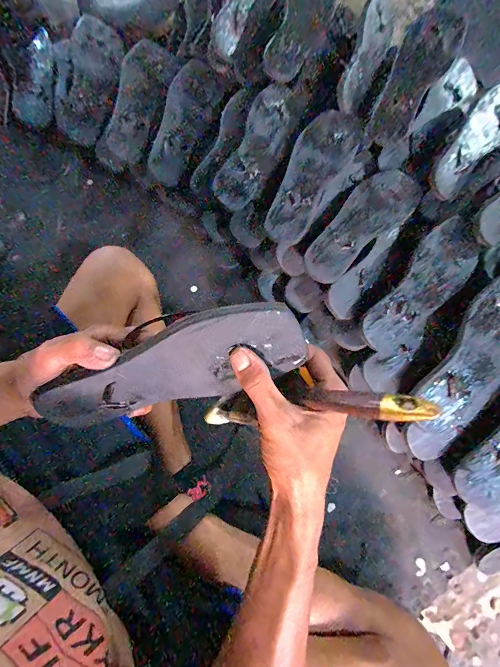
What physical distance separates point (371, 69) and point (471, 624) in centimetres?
85.1

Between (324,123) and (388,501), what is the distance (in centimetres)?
60.3

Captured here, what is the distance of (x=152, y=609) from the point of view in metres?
0.347

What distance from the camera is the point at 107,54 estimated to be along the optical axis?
2.135 ft

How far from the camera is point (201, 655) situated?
1.060 feet

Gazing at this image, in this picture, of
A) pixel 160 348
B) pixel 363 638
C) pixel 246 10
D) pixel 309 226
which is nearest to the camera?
pixel 160 348

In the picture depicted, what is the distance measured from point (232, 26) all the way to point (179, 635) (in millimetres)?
885

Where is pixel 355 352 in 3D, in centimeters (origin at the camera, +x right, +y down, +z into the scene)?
(16.0, 2.9, 51.7)

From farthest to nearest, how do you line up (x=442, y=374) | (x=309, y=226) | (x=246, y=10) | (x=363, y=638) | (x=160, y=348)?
(x=246, y=10) → (x=309, y=226) → (x=442, y=374) → (x=363, y=638) → (x=160, y=348)

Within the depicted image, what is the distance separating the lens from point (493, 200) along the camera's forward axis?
517 mm

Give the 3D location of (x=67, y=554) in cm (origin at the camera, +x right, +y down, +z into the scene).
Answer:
(-17.1, 20.7, 32.0)

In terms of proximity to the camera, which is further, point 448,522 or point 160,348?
point 448,522

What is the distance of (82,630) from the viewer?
26.7 cm

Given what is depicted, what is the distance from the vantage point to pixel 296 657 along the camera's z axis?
0.899 feet

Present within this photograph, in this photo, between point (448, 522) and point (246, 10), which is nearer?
point (448, 522)

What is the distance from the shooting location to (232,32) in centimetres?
61.0

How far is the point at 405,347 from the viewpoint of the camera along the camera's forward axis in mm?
506

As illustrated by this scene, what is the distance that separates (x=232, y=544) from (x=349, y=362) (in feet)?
0.967

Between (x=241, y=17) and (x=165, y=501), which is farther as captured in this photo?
(x=241, y=17)

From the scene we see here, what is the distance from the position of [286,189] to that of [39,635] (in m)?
0.566

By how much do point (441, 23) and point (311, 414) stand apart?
0.685 metres

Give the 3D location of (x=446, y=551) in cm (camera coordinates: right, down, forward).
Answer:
(28.0, 31.0, 48.7)

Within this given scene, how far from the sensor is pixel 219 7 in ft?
2.055
